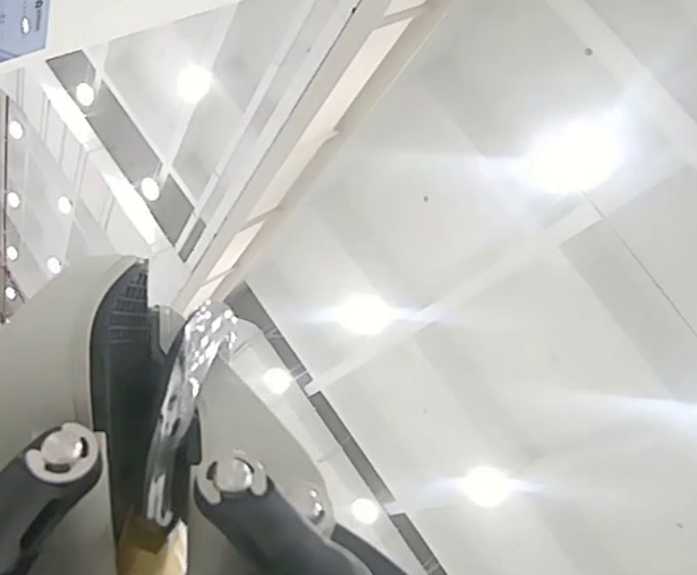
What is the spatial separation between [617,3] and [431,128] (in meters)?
2.04

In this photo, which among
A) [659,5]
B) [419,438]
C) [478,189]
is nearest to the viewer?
[659,5]

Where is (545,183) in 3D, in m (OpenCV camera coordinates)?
(1.954, -1.048, 7.270)

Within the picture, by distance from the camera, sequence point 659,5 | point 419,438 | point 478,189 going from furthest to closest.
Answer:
point 419,438 > point 478,189 > point 659,5

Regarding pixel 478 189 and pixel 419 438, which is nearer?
pixel 478 189

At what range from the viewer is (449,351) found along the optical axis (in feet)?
27.51

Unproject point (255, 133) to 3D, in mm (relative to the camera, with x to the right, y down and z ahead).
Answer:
(-1100, -1864, 7738)

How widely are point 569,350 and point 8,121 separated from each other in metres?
8.05

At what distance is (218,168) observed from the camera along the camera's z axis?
819.2cm

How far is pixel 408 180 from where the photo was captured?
7.96 metres

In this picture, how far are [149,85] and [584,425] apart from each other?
21.885 feet

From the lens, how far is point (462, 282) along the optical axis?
26.463 feet

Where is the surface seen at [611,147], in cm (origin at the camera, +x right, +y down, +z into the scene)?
(242.0, -131.7, 685.6)

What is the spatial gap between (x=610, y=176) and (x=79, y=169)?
6.37m

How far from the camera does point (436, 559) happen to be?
9.50m

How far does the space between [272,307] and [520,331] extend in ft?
11.66

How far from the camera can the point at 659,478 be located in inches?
298.71

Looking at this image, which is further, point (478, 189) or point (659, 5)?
point (478, 189)

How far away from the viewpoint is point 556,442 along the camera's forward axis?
8.07m

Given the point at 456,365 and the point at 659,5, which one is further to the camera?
the point at 456,365

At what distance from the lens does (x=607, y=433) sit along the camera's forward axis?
25.362ft

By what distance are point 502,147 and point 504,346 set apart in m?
2.27

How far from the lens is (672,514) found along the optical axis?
25.031ft
